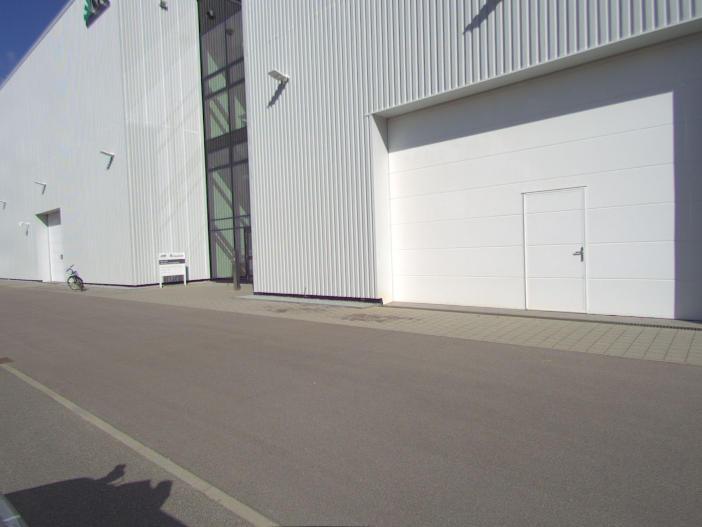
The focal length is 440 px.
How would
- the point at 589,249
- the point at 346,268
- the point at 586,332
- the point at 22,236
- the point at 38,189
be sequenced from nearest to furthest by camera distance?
the point at 586,332 < the point at 589,249 < the point at 346,268 < the point at 38,189 < the point at 22,236

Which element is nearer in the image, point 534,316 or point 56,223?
point 534,316

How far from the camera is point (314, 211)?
11456 millimetres

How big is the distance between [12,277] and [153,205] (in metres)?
21.4

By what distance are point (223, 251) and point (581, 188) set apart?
17.7 metres

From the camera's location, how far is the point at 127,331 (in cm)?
895

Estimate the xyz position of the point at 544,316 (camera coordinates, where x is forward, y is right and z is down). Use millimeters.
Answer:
(8575, 3658, 972)

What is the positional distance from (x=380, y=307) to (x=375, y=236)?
1630 mm

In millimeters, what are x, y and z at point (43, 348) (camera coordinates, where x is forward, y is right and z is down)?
(7647, -5616, 1495)

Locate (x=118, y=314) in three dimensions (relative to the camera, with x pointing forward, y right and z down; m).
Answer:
(11.51, -6.31, 1.34)

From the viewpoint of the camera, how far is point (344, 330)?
7751 mm

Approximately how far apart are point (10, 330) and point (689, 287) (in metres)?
13.5

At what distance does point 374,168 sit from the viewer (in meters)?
10.2

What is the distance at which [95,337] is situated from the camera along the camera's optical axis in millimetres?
8266

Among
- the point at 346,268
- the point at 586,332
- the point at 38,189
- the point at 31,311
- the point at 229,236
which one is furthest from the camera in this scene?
the point at 38,189

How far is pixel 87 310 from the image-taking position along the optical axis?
12638mm

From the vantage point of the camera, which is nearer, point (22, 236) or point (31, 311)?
point (31, 311)

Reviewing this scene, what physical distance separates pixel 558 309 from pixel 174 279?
16.9m

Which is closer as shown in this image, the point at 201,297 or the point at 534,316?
the point at 534,316

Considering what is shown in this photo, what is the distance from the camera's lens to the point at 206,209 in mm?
21543

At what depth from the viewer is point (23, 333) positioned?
365 inches

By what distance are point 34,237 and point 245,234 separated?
1831cm

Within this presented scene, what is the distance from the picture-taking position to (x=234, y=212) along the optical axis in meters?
22.9
